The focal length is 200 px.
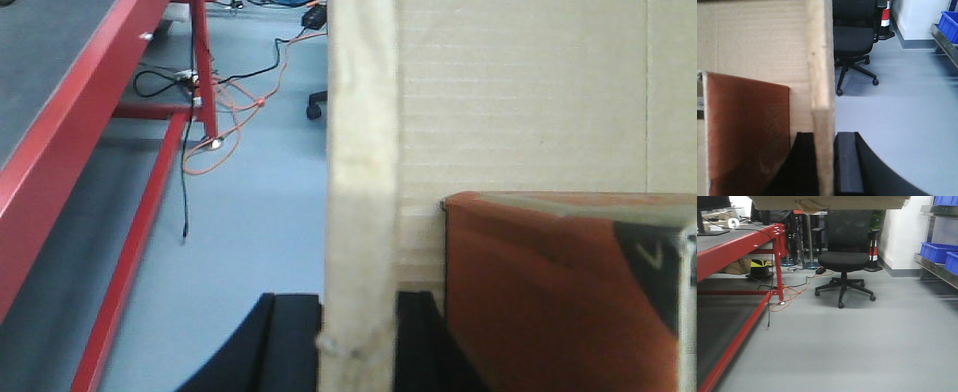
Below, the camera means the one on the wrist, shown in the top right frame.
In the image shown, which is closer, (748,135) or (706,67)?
(748,135)

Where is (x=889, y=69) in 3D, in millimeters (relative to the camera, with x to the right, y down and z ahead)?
(598, -209, 1950)

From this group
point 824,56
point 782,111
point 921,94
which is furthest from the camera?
point 921,94

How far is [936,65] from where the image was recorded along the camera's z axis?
1.958 m

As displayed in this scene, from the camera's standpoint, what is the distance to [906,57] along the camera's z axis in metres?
2.093

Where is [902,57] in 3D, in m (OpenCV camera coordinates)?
(0.779, -0.351, 2.094)

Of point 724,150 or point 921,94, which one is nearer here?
point 724,150

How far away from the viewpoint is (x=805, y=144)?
99 millimetres

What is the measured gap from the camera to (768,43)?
0.273m

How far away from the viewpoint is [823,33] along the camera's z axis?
78 mm

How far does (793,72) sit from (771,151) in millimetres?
108

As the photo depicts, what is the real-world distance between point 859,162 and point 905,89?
5.791ft

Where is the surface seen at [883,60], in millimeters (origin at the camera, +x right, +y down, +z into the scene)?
(584, -320, 2082)

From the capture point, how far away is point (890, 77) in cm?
185.5

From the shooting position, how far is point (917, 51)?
216.8cm

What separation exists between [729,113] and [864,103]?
1529 mm

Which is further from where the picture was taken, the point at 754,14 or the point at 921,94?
the point at 921,94

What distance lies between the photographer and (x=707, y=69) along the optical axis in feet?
0.923

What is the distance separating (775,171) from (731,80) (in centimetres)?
12.9

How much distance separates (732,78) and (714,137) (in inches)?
1.53

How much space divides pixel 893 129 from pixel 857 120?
25.6cm

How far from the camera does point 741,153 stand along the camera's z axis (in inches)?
6.11

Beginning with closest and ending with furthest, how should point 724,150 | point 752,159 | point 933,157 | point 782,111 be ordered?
1. point 724,150
2. point 752,159
3. point 782,111
4. point 933,157
